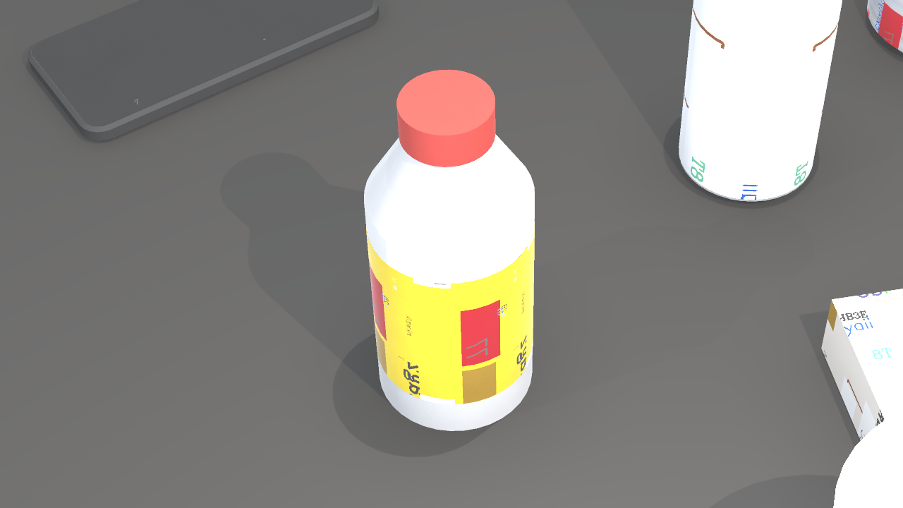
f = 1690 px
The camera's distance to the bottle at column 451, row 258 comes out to 52.4 centimetres.
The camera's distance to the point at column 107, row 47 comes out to 72.2 centimetres.
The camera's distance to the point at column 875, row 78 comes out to 70.9 centimetres.
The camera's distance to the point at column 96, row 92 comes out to 70.3 centimetres.
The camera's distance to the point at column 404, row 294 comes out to 54.3 centimetres.
